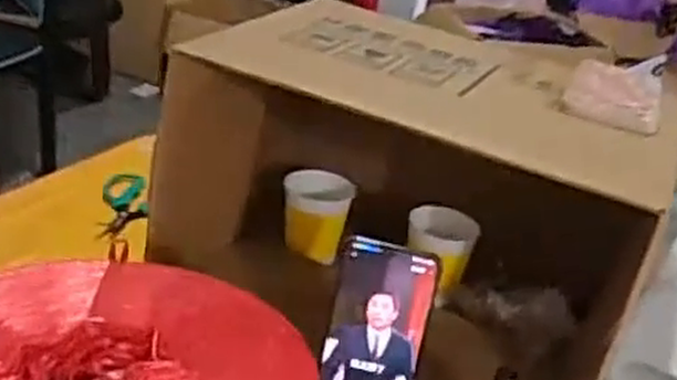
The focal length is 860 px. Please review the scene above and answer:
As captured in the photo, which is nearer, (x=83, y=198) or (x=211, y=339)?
(x=211, y=339)

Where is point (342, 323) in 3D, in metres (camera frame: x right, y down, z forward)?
(0.003, 0.103, 0.667)

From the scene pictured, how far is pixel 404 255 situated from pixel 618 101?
10.18 inches

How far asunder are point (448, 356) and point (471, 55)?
0.293m

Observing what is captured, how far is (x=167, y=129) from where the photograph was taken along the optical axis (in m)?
0.746

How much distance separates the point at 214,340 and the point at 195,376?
0.045 metres

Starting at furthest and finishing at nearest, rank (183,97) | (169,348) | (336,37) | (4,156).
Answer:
(4,156) > (336,37) > (183,97) > (169,348)

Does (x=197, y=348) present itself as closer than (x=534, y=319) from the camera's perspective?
Yes

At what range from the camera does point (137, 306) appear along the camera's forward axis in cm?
60.2

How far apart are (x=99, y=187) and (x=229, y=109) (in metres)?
0.301

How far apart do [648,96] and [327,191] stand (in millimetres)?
323

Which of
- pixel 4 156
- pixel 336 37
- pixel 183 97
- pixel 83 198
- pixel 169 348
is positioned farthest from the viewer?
pixel 4 156

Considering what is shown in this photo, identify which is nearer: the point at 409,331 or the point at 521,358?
the point at 409,331

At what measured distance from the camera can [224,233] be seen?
87.4cm

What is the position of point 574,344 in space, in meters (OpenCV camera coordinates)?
(0.218, 0.143, 0.785)

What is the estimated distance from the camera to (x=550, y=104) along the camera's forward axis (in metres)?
0.737

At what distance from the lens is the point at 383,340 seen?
0.660 meters

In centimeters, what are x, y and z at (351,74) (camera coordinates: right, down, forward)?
(1.1, -9.4, 70.5)

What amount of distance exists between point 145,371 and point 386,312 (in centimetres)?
20.6

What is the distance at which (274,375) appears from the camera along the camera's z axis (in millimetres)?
543

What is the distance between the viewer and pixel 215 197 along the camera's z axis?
2.729 ft

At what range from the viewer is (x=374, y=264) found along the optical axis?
2.165ft

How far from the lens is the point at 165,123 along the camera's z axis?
0.742 metres
